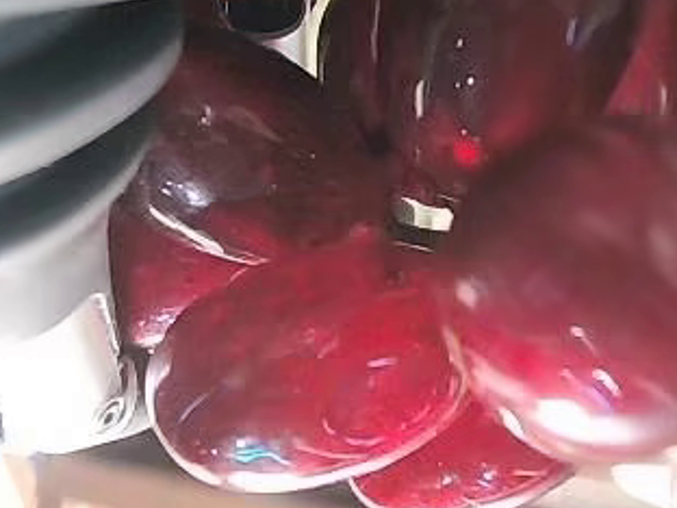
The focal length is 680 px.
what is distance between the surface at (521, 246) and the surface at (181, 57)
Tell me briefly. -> The Euclidean distance from the surface at (521, 246) to the surface at (181, 57) measures 43 millimeters.
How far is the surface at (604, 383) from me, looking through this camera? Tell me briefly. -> The distance between the lens and the surface at (604, 383) is 72 millimeters.
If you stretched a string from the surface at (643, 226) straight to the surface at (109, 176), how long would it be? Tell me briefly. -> The straight-line distance between the surface at (643, 226) and the surface at (109, 176) is 54 millimeters.
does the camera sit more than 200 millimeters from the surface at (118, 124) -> Nope
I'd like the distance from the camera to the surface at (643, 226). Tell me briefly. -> The surface at (643, 226) is at a depth of 71 millimeters.
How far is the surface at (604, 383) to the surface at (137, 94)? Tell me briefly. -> Between the surface at (604, 383) and the surface at (137, 94), the distance is 55 millimeters.
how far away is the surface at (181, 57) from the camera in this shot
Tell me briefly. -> Seen from the camera, the surface at (181, 57) lies at a depth of 79 millimeters.
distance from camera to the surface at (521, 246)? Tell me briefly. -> Looking through the camera, the surface at (521, 246) is about 73 millimeters away.
